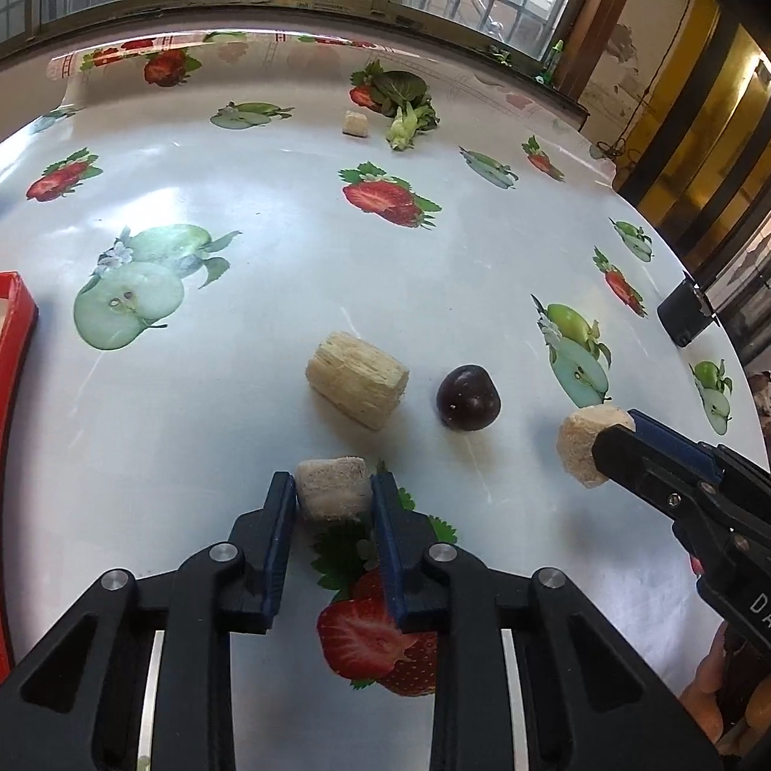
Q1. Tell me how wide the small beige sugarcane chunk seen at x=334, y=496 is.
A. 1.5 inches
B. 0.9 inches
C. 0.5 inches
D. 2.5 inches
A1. B. 0.9 inches

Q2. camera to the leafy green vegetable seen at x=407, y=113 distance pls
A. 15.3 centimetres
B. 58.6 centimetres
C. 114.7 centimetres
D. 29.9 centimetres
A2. D. 29.9 centimetres

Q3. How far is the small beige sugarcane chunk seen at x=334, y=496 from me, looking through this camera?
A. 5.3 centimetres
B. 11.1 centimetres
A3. B. 11.1 centimetres

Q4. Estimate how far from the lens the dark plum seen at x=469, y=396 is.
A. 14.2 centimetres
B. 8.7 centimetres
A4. A. 14.2 centimetres

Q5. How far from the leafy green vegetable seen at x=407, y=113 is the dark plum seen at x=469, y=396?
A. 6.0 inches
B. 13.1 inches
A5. B. 13.1 inches

